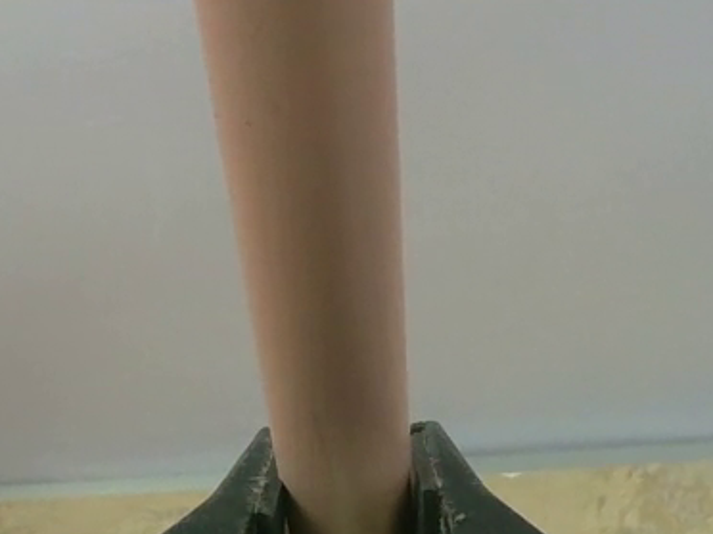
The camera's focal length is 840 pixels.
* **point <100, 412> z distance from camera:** 541 mm
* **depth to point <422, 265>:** 492 mm
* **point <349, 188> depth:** 85 mm
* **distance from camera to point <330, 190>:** 84 mm
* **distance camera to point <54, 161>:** 455 mm
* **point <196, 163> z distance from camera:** 457 mm
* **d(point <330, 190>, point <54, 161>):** 407 mm
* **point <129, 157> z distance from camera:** 454 mm
